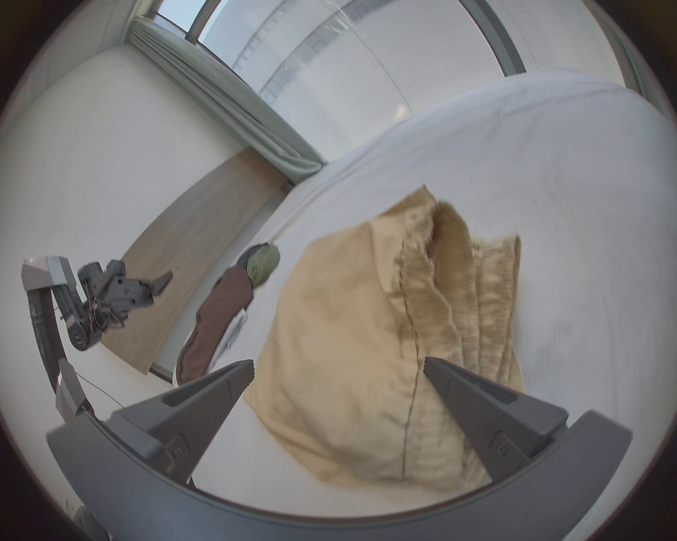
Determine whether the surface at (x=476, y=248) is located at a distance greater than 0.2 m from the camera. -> No.
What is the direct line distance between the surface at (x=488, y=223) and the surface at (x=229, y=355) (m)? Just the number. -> 0.460
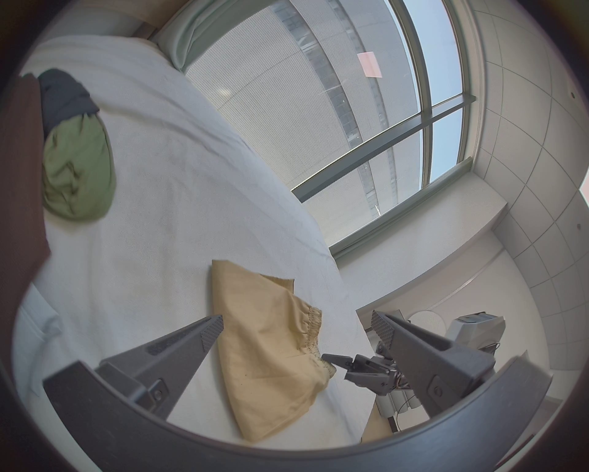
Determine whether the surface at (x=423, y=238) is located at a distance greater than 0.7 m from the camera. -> Yes.
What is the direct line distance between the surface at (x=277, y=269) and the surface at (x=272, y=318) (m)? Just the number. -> 0.174
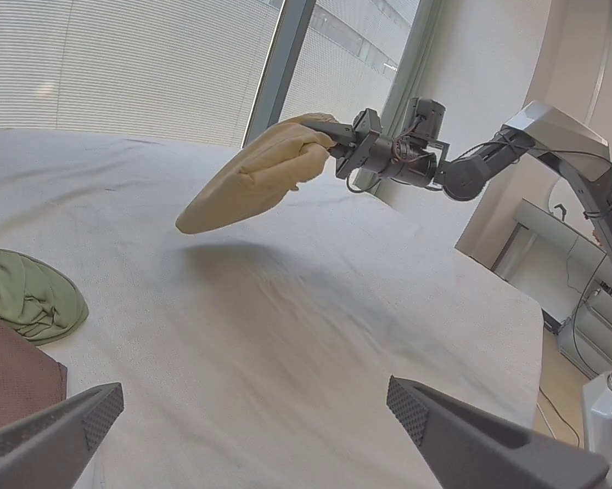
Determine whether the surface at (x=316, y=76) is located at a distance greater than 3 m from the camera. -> No.
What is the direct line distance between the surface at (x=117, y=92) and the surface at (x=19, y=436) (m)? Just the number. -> 1.329
